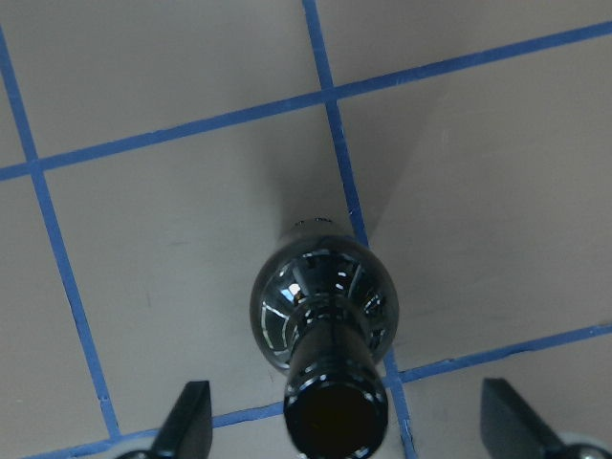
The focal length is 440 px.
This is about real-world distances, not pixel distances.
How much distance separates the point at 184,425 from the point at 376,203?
0.868ft

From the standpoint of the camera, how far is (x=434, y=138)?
0.35 metres

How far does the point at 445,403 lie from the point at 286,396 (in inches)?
11.92

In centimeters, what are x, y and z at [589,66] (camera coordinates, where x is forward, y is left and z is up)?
(34.6, -22.0, 12.8)

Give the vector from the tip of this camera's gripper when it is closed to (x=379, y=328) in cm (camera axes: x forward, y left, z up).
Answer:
(4.6, -2.0, 1.2)

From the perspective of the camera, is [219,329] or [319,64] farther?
[219,329]

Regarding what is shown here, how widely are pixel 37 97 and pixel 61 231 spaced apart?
4.19 inches

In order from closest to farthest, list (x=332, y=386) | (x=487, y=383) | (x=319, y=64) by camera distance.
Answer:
(x=332, y=386)
(x=487, y=383)
(x=319, y=64)

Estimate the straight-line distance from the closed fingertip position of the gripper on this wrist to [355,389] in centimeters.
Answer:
4.9

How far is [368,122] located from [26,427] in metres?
0.38

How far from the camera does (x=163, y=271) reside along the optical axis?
1.183 feet

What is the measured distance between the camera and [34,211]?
13.90 inches

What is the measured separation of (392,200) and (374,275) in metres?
0.16

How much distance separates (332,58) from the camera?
1.124 feet

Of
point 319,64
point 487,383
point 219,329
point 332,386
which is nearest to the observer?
point 332,386

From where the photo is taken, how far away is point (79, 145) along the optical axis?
34.8 cm

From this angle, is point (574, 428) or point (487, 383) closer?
point (487, 383)

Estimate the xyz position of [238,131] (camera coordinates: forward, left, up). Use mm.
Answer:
(348, 56, 77)

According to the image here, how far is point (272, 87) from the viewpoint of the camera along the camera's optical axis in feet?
1.13

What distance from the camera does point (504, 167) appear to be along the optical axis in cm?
35.5

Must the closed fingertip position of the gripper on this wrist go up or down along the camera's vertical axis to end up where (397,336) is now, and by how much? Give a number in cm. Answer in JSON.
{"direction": "down", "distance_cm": 3.1}

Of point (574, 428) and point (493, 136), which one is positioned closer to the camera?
point (493, 136)

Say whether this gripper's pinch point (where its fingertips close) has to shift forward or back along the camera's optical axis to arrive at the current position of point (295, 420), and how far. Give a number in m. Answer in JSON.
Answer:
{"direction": "back", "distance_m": 0.044}

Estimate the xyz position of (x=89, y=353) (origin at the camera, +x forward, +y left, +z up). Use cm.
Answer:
(36.7, 18.4, -10.4)

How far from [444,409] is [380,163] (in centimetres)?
21.6

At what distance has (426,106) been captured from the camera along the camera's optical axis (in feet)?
1.14

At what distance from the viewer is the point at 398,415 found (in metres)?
0.38
